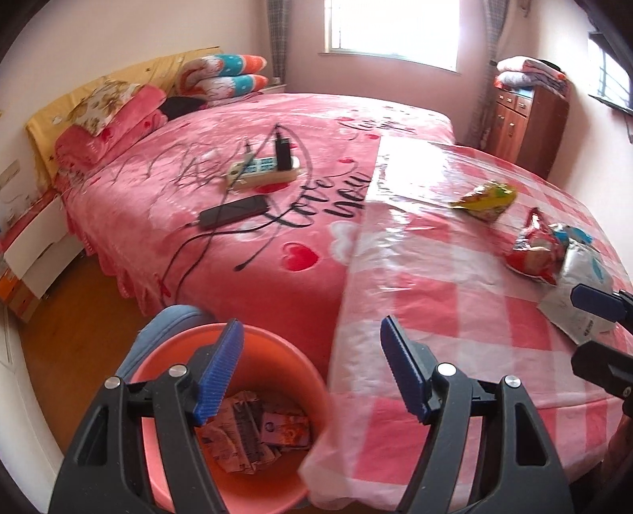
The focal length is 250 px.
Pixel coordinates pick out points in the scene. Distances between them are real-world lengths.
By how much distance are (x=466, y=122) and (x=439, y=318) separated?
2.687 meters

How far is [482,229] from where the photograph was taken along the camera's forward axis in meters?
0.250

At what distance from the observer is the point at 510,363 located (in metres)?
0.134

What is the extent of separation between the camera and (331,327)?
0.287 m

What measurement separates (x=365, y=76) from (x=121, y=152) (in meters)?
2.378

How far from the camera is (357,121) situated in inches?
34.70

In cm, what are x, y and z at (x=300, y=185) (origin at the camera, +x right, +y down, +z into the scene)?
(-3.5, -15.4, 51.3)

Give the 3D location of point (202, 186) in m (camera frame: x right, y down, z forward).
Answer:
(-0.279, -0.174, 0.536)

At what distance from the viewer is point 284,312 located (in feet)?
1.005

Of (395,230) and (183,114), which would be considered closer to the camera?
(395,230)

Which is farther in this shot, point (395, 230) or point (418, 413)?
point (395, 230)

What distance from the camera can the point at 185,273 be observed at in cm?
36.7

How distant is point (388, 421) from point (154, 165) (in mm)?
954

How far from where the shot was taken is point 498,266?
206mm

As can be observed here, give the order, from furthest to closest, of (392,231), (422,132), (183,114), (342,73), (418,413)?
(342,73) > (183,114) > (422,132) > (392,231) > (418,413)

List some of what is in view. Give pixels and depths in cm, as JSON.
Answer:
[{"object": "checked plastic cloth", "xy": [455, 317], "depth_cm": 17.0}, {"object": "orange bin", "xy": [275, 345], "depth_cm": 23.6}]

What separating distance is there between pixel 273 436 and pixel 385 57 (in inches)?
114.24

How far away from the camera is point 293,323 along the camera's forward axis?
30.3cm
